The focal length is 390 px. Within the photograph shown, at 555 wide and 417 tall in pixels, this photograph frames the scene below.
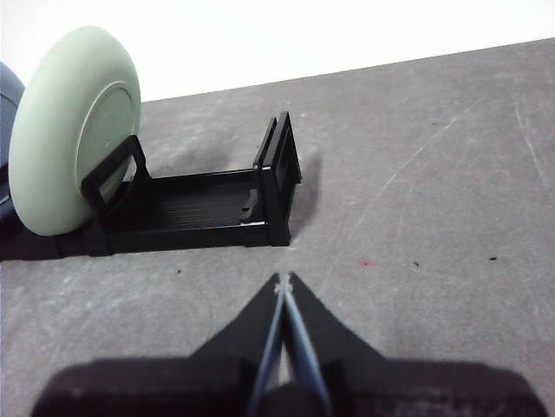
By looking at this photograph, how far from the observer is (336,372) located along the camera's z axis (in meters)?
0.06

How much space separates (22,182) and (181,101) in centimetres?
52.1

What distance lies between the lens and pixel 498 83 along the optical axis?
0.55 m

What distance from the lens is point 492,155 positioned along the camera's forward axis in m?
0.40

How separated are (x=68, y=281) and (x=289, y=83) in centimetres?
52.6

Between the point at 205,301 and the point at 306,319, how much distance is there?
22.5 cm

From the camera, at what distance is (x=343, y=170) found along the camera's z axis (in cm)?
43.3

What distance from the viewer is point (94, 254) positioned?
383mm

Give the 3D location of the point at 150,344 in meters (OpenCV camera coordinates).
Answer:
(-0.096, 0.098, 0.281)

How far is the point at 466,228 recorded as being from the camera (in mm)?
318

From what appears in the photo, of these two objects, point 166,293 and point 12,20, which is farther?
point 12,20

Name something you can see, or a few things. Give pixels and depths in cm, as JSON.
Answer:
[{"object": "green plate", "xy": [74, 126], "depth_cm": 30.8}, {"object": "rack", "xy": [207, 208], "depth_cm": 41.1}]

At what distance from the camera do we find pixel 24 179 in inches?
11.45

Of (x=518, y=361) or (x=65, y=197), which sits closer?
(x=518, y=361)

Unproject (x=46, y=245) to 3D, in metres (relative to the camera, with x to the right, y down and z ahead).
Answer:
(-0.235, 0.038, 0.387)

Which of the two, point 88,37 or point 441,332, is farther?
point 88,37

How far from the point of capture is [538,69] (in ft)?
1.84

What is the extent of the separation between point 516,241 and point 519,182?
0.09m
